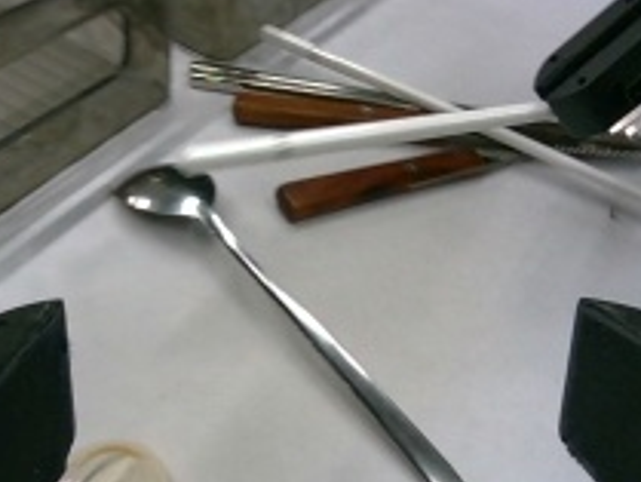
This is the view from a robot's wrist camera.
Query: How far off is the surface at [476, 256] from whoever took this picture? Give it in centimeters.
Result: Approximately 28 cm.
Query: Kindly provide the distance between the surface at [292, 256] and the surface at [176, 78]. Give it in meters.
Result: Approximately 0.13 m.
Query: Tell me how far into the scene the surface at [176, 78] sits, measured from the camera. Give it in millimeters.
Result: Approximately 332 mm.
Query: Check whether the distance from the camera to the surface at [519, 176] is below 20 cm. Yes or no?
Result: No.
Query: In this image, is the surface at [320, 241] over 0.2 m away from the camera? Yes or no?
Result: Yes.
